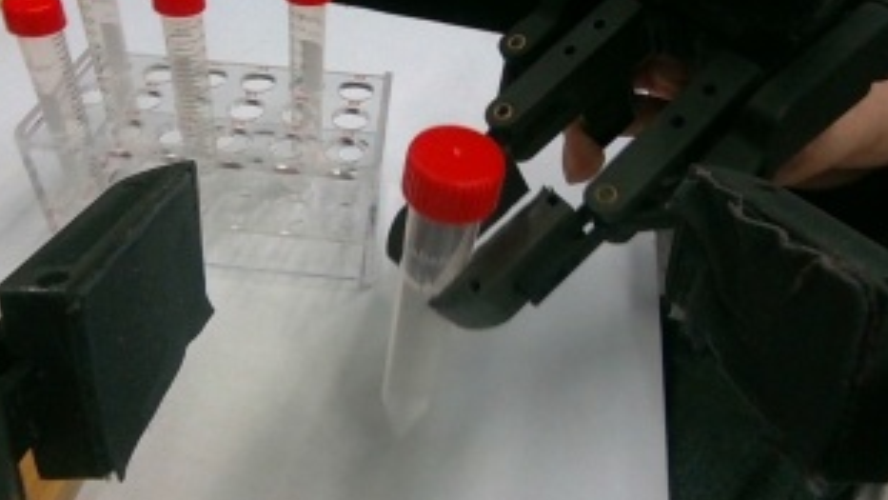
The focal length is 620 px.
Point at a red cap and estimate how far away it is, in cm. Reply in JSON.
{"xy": [452, 158], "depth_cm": 13.0}
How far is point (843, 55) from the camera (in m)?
0.128
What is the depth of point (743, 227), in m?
0.076
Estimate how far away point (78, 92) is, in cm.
26.0
